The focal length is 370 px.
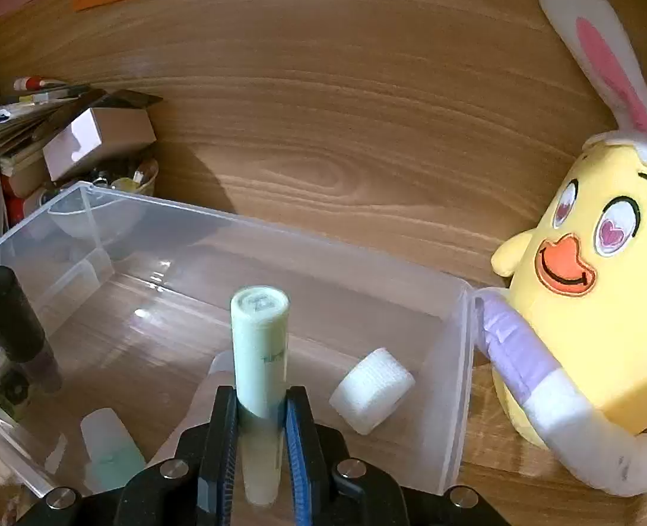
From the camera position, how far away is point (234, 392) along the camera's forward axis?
105 mm

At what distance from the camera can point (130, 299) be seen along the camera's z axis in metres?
0.23

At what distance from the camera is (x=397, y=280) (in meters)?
0.18

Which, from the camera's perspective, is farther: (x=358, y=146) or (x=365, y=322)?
(x=358, y=146)

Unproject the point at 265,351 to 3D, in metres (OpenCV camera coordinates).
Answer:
(-0.015, 0.023, 0.091)

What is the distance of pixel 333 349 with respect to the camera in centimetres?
22.3

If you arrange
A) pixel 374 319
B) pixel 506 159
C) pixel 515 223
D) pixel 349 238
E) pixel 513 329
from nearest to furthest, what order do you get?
pixel 513 329 < pixel 374 319 < pixel 506 159 < pixel 515 223 < pixel 349 238

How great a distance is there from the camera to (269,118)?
26.5cm

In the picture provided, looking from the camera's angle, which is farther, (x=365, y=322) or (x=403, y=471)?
(x=365, y=322)

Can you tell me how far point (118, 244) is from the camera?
0.767 feet

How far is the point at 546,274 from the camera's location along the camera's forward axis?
6.25 inches

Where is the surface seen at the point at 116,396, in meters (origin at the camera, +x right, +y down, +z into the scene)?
(-0.117, 0.075, 0.175)

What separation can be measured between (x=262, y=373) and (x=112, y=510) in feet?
0.17

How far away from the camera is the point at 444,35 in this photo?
0.20 meters

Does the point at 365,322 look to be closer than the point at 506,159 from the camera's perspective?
Yes

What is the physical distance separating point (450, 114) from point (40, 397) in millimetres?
320

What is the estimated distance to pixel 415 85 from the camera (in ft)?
0.73

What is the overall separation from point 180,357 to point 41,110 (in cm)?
23.2

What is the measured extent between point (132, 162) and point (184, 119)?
5.8 cm

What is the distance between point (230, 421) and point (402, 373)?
3.85 inches

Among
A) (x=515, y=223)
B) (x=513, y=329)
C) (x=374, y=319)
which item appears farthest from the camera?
(x=515, y=223)

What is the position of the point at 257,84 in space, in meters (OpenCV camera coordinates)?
(-0.044, -0.136, 0.250)

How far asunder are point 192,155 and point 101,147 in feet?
0.28
